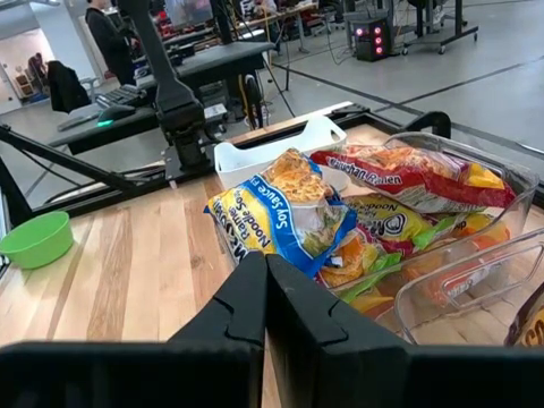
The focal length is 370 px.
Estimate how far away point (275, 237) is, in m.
0.28
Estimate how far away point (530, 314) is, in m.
0.18
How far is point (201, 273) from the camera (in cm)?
47.5
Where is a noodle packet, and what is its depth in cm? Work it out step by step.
Position in the image: (439, 183)
Edge pixels: (407, 205), (417, 148)
Size in pixels = √((417 - 407)² + (205 - 148)²) = 58 px
Physical size ≈ 4.5 cm
Depth = focal length × physical size / size in pixels = 370 × 4.5 / 58 = 28.7 cm
